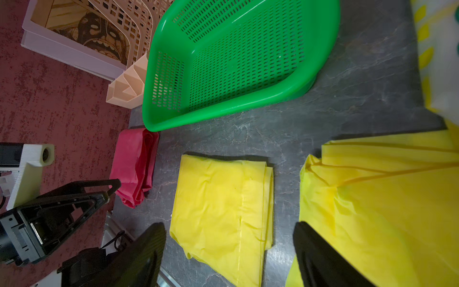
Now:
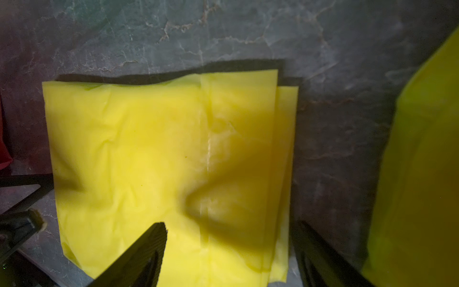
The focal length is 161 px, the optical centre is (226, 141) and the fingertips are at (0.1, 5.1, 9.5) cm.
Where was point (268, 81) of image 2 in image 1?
[263, 165]
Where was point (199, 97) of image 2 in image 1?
[241, 168]
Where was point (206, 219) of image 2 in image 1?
[241, 216]
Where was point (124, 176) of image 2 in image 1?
[210, 195]
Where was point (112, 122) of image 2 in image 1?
[209, 173]
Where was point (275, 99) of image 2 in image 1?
[264, 171]
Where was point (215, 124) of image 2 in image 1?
[245, 177]
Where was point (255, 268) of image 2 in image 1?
[259, 239]
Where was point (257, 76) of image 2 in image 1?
[259, 163]
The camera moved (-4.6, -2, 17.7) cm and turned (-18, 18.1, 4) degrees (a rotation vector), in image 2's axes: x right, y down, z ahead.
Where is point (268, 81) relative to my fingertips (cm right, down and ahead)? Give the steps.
Match in image 1: (263, 165)
Lens distortion: small
Without the rotation = (263, 165) rotated by (18, -18.1, -4) degrees = (211, 113)
Shift in x = 211 − 268 = -57 px
Pixels from centre = 211 − 226 = -15 px
Depth = (focal length × move right − pixels from centre × move ahead) ÷ shift = (161 × (-4.6) − (-15) × 17.7) ÷ (-57) = (-740.6 − (-265.5)) ÷ (-57) = -475.1 ÷ (-57) = 8.3 cm
Right of the camera ≈ 2.2 cm
Down from the camera ≈ -2.9 cm
Offset = (right, down, depth) − fingertips = (2.2, -2.9, 8.3) − (0.1, 5.1, 9.5) = (2.1, -8.0, -1.2) cm
Between the fingers? no
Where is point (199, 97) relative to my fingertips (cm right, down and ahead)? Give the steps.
Match in image 1: (241, 168)
Lens distortion: small, but non-square pixels can throw off triangulation
Depth ≈ 9.6 cm
Right of the camera ≈ -1.6 cm
Down from the camera ≈ -2.4 cm
Offset = (right, down, depth) − fingertips = (-1.6, -2.4, 9.6) − (0.1, 5.1, 9.5) = (-1.7, -7.5, 0.1) cm
Between the fingers? no
